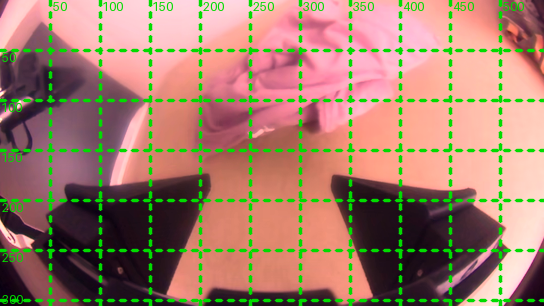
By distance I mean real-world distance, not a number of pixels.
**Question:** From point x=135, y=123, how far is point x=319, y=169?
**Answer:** 41.2 inches.

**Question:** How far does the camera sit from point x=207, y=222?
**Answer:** 8.0 inches.

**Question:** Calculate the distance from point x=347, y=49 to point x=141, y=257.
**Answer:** 6.5 inches.

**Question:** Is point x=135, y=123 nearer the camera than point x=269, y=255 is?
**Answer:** No.

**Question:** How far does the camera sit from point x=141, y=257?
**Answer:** 1.7 inches.

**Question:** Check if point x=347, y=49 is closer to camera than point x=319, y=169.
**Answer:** Yes.

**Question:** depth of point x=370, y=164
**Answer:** 5.4 inches.

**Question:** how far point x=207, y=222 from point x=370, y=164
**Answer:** 7.4 inches.

